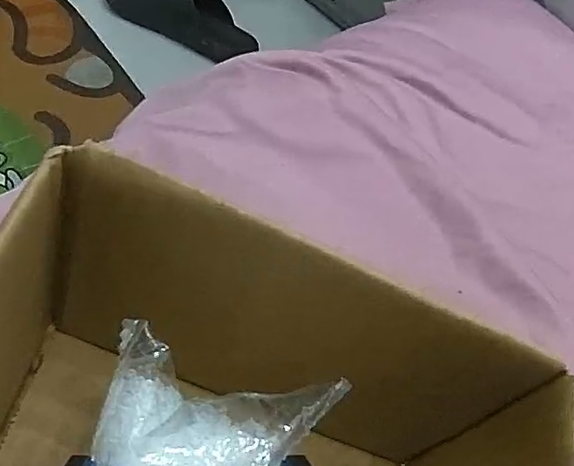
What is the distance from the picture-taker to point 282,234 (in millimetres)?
154

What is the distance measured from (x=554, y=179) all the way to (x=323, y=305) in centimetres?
26.1

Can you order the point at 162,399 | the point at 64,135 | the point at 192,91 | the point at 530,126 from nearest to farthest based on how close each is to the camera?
the point at 162,399 < the point at 192,91 < the point at 530,126 < the point at 64,135

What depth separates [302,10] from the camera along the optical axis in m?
1.225

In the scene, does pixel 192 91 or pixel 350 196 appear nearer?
pixel 350 196

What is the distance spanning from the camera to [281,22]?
117.3 centimetres

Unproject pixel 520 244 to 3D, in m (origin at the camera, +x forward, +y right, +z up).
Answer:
(0.320, 0.121, -0.003)

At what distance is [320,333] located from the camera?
6.87 inches

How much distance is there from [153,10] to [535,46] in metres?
0.696

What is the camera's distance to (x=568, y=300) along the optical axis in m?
0.311

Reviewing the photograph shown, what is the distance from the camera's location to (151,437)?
148 mm

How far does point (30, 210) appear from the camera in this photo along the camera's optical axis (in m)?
0.134

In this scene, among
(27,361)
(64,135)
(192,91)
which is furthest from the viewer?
(64,135)

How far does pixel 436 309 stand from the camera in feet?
0.519

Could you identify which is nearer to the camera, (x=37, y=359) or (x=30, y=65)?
(x=37, y=359)

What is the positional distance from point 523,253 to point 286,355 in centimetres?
18.3

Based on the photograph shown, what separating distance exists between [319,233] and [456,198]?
0.264 ft

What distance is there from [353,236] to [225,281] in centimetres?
12.1

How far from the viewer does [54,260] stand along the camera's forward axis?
0.173m

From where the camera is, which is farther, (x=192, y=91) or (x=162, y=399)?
(x=192, y=91)

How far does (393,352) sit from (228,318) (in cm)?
4.6

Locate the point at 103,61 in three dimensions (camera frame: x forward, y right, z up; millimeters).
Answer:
(929, -268, 264)

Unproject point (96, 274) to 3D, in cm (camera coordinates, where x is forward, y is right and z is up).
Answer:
(17.9, -5.4, -1.1)
